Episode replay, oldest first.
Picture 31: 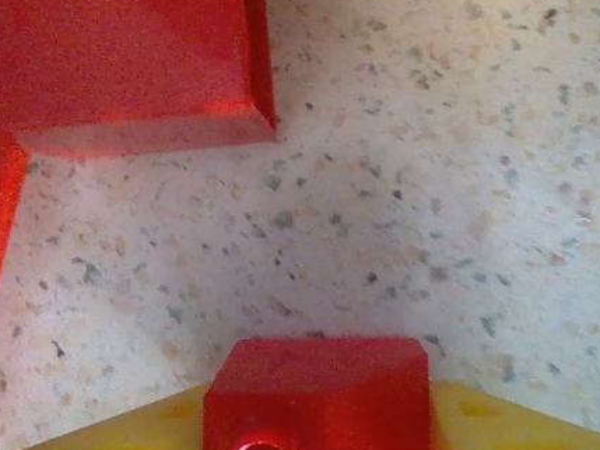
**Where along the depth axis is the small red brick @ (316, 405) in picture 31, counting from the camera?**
~7.0 centimetres

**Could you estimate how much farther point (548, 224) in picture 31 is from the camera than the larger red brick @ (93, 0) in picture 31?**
~2.8 centimetres

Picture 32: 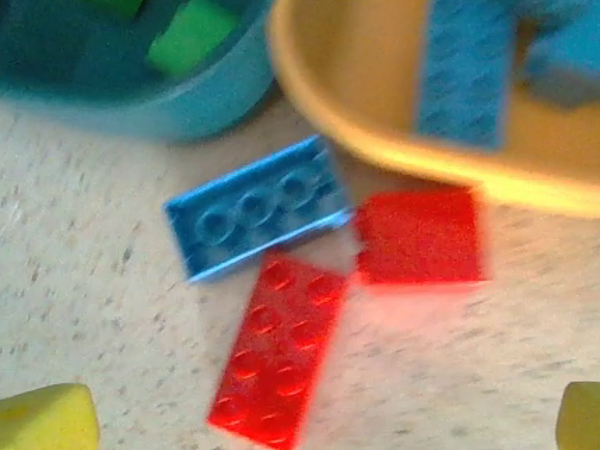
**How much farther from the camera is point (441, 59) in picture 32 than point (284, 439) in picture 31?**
13.3 centimetres

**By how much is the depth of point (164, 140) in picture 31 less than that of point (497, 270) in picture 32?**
11.8 centimetres

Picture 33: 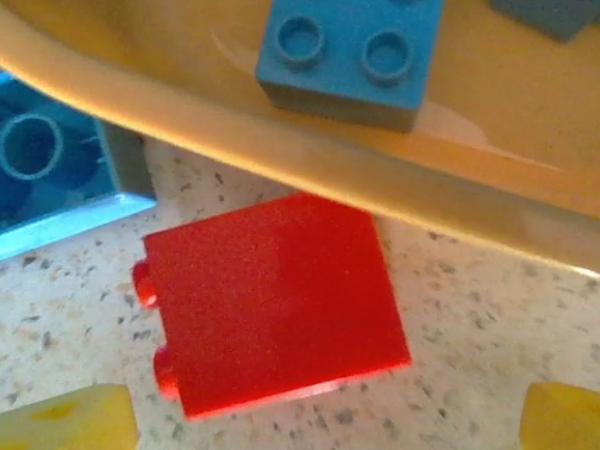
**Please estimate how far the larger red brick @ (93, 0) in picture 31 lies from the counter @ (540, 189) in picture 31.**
~7.7 centimetres

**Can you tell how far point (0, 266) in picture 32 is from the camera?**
~23.6 centimetres

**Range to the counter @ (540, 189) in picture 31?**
~9.6 centimetres

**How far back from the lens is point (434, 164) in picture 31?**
~9.7 centimetres

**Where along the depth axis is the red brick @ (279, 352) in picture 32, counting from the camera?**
~18.9 centimetres

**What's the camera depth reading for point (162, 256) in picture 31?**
~10.0 centimetres

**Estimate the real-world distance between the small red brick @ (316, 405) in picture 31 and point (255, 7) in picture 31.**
~5.7 centimetres

